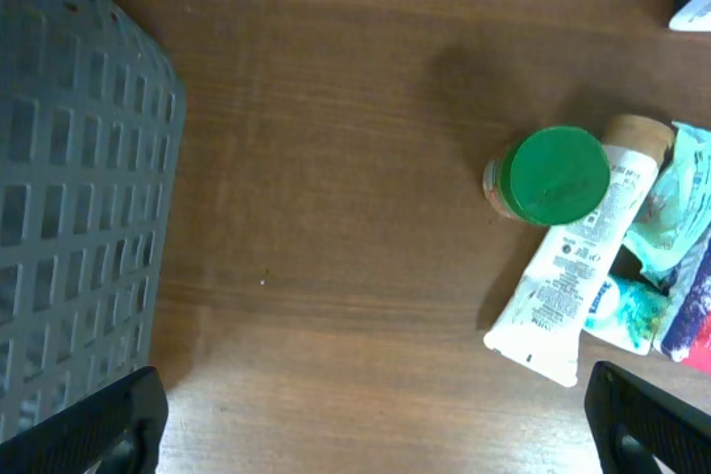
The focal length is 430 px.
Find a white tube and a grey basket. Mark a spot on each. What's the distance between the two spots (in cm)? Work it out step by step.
White tube: pixel (533, 335), depth ~ 34.6 cm
Grey basket: pixel (71, 92), depth ~ 21.1 cm
Gap in the image plane ~ 31.8 cm
Depth gap = 34.6 - 21.1 = 13.5 cm
Distance = sqrt(gap in the image plane**2 + depth gap**2) = sqrt(31.8**2 + 13.5**2) = 34.5 cm
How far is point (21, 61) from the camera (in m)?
0.178
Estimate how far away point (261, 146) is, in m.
0.368
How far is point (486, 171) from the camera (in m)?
0.362
